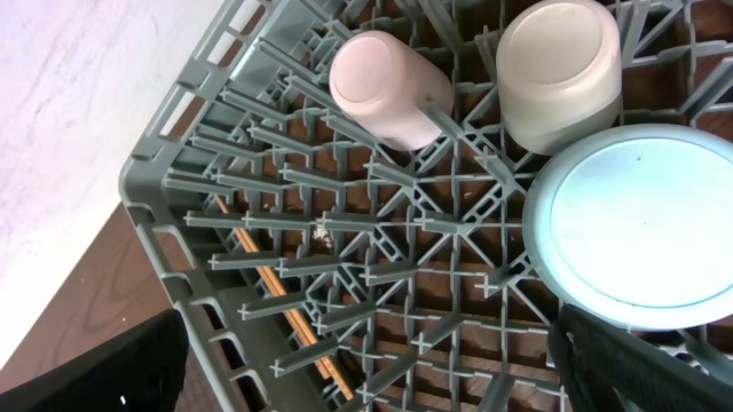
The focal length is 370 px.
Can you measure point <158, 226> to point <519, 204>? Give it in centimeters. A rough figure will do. 34 centimeters.
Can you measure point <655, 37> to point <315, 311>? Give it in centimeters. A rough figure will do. 34 centimeters.
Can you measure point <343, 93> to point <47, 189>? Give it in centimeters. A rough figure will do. 46 centimeters.
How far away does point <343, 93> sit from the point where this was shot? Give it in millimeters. 250 millimeters.
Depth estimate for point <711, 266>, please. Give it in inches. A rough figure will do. 6 inches.
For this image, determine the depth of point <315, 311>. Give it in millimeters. 353 millimeters.
